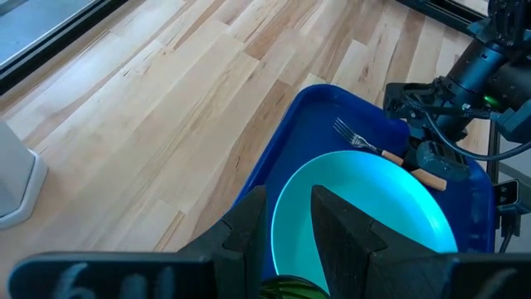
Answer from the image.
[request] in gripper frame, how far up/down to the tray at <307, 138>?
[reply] 2.9 inches down
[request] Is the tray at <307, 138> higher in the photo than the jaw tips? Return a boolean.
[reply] True
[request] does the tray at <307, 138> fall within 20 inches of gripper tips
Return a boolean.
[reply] True
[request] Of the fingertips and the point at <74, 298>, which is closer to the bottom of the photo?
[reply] The point at <74, 298>
